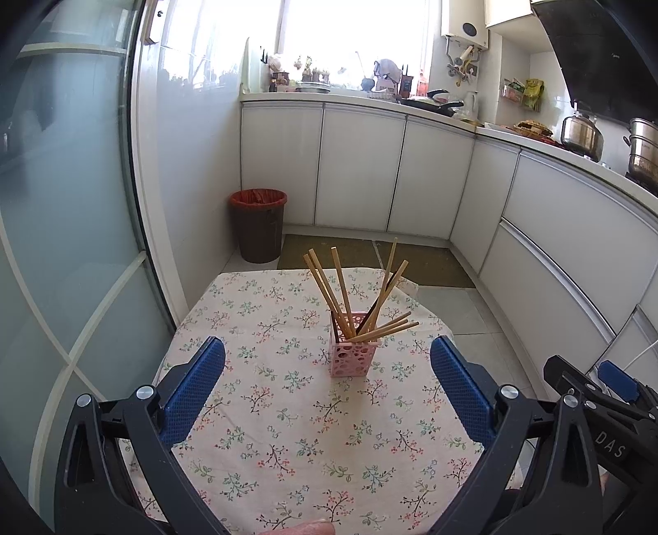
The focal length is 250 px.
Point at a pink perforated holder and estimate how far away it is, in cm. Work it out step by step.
Pixel: (353, 354)
Opposite edges: (330, 345), (378, 346)
Size in pixels = sqrt((378 - 330)**2 + (346 - 345)**2) = 48 px
Physical size ~ 7.7 cm
Distance = focal length * physical size / size in pixels = 250 * 7.7 / 48 = 40.1 cm
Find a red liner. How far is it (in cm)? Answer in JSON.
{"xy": [259, 197], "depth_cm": 119.4}
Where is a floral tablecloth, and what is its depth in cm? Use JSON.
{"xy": [288, 412], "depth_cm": 36.4}
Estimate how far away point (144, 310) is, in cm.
38.5
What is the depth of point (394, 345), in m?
0.504
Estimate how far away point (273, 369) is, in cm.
43.2
